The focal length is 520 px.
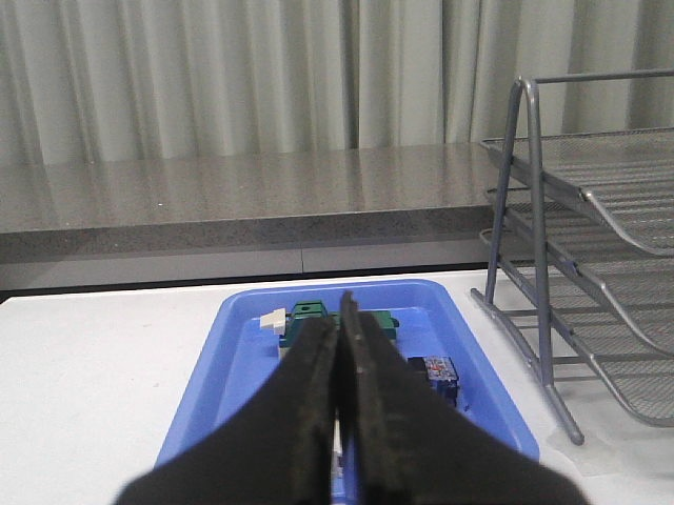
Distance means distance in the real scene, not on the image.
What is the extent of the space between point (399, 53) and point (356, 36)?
0.112m

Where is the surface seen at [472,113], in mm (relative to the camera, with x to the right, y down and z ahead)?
(341, -295, 1313)

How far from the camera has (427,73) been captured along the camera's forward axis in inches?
49.33

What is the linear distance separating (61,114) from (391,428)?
1399 mm

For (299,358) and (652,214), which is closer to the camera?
(299,358)

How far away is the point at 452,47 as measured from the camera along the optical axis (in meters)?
1.267

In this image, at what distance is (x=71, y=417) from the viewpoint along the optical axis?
1.522ft

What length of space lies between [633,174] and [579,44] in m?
0.840

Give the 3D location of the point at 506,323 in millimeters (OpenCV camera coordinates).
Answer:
(175, 98, 539)

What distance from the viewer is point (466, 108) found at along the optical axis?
1.302 metres

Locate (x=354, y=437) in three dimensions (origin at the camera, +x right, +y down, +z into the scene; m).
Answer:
(0.003, 0.034, 0.085)

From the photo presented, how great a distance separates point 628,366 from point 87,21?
1246mm

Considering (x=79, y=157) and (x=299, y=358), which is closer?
(x=299, y=358)

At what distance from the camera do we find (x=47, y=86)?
122.7 cm

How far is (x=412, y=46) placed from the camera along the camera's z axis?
1230 mm

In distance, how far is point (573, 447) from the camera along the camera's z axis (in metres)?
0.392

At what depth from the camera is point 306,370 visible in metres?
0.090

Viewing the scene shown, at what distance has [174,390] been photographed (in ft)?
1.621

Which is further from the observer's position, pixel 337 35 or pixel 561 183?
pixel 337 35

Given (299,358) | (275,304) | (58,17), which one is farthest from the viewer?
(58,17)

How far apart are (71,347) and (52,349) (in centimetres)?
2.0

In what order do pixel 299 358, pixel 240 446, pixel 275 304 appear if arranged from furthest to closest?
pixel 275 304 → pixel 299 358 → pixel 240 446

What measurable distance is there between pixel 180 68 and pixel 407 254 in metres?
0.831
